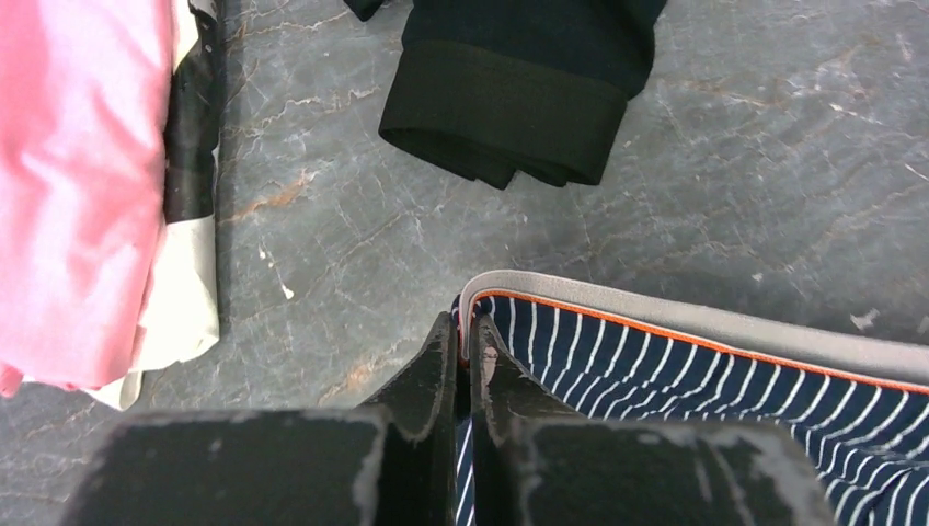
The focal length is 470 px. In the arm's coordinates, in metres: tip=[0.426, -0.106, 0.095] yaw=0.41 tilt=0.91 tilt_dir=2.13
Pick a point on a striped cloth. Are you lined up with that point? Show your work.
Striped cloth: pixel (866, 449)
Spot straight below the gripper: (496, 305)
Error right in the picture ≈ 0.155 m
Error up in the picture ≈ -0.059 m
Picture right, in the arm's axes = (cos(yaw), sin(yaw)) = (cos(0.41), sin(0.41)) = (0.917, 0.399)
Picture up, in the arm's axes = (-sin(yaw), cos(yaw)) = (-0.399, 0.917)
Move = error right × picture right + error up × picture up = 0.155 × (0.917, 0.399) + (-0.059) × (-0.399, 0.917) = (0.166, 0.008) m
Goal = tip + move = (0.426, -0.106) + (0.166, 0.008) = (0.592, -0.098) m
Distance to move = √(0.166² + 0.008²) = 0.166 m
Lined up (within 0.02 m)? 0.166 ≥ 0.02, so no
